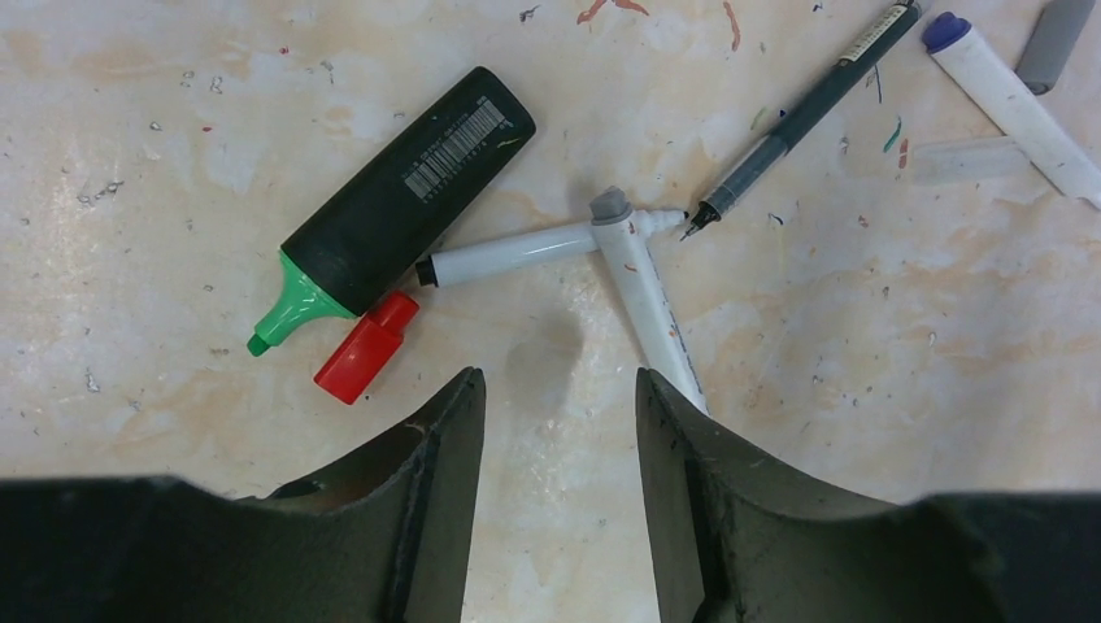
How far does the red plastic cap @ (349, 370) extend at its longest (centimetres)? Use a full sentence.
The true length of the red plastic cap @ (349, 370), not its pixel size, is 3.4 centimetres.
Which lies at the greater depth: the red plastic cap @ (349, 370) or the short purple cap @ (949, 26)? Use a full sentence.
Given the red plastic cap @ (349, 370) and the short purple cap @ (949, 26), the farther one from the lens is the short purple cap.
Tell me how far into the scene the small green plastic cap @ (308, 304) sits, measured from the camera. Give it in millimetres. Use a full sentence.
The z-distance from the camera to the small green plastic cap @ (308, 304) is 148 millimetres.
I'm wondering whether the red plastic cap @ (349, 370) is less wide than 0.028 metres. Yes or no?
Yes
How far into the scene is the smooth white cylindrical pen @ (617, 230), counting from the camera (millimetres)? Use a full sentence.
From the lens, the smooth white cylindrical pen @ (617, 230) is about 158 millimetres away.
